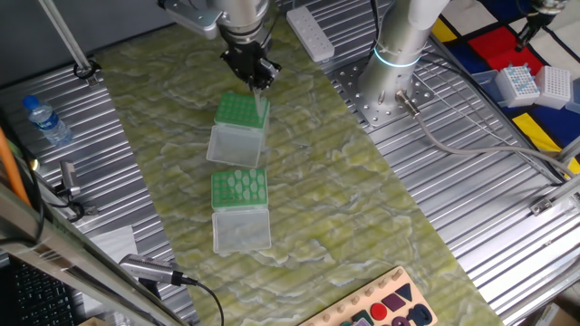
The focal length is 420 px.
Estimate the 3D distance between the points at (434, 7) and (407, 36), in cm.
9.4
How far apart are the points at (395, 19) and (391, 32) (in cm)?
3.5
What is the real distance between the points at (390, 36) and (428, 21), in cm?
9.6
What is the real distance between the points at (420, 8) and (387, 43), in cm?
14.7
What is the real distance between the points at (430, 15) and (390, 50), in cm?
13.5
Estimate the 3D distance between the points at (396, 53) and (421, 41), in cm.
6.6
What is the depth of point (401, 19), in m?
0.955
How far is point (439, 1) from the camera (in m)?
0.901
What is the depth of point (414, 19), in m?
0.932
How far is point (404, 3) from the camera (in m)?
0.913
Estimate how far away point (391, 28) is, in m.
0.994
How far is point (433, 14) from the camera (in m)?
0.933
